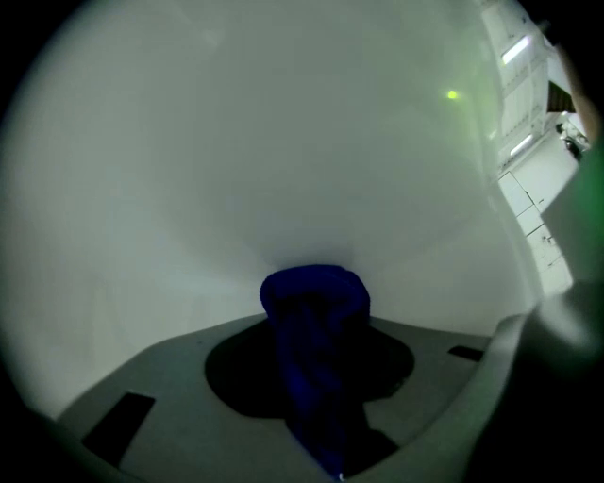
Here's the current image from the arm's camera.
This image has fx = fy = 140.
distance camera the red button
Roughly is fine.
I don't see any red button in this image.

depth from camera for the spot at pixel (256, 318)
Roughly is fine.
10 cm

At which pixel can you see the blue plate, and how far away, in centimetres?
I don't see any blue plate in this image.

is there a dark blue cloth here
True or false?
true

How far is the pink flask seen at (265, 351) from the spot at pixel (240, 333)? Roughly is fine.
I can't tell, because I don't see any pink flask.

